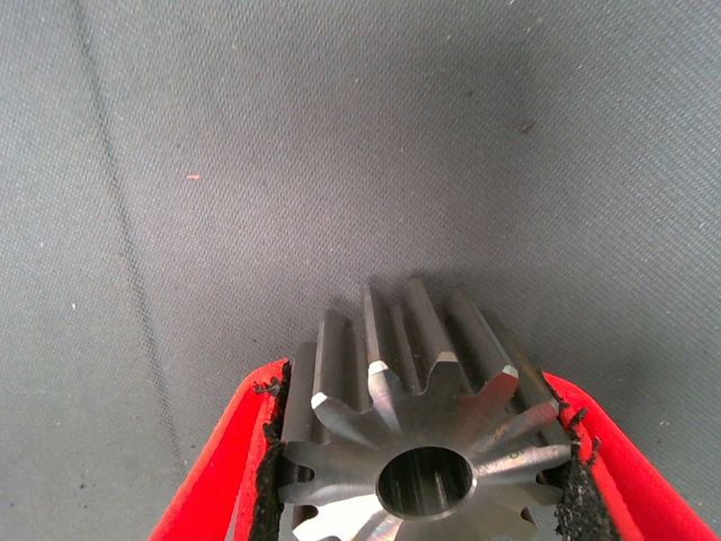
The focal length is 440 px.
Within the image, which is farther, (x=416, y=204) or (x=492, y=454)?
(x=416, y=204)

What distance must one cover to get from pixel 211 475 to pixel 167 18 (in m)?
0.081

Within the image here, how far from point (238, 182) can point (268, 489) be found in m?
0.060

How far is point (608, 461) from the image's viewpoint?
0.223 ft

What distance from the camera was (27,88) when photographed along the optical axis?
0.289 ft

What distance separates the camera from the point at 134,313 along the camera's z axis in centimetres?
10.6

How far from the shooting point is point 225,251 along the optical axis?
0.099 meters

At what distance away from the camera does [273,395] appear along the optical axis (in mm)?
80

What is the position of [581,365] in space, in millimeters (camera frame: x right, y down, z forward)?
(52, 22, 105)

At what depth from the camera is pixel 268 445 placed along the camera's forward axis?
0.070 metres

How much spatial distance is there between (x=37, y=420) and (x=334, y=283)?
9.5 cm

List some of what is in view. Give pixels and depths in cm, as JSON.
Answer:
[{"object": "larger gear", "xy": [423, 441], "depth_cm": 7.0}]

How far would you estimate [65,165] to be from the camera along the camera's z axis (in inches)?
3.68

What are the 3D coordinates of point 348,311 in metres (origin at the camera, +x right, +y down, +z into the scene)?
(-0.004, 0.008, 0.103)

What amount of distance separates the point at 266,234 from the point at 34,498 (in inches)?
4.59

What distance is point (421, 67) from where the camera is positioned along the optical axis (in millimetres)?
84

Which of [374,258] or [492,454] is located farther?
[374,258]
